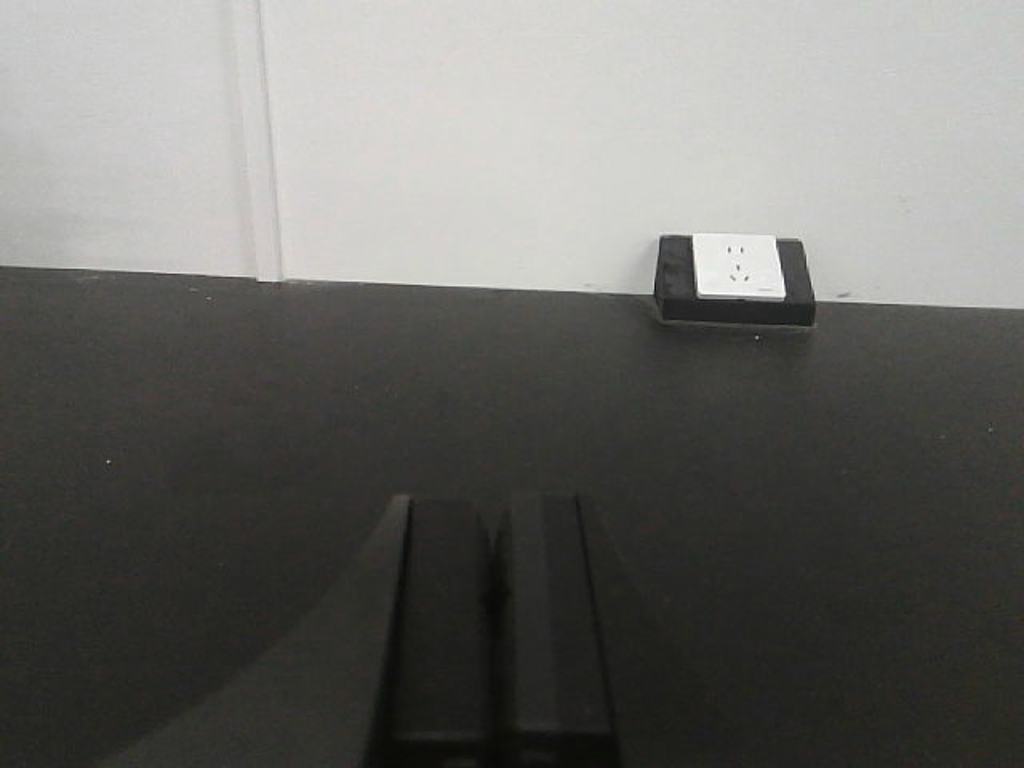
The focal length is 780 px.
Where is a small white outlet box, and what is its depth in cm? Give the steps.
Position in the image: (733, 264)
Opposite edges: (695, 267), (780, 267)
Span in pixels = 780 - 695 = 85 px
True span ~ 8.4 cm
Depth = focal length * true span / span in pixels = 780 * 8.4 / 85 = 77.1 cm
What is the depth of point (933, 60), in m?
0.752
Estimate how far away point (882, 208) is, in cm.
81.2
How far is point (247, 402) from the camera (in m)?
0.577
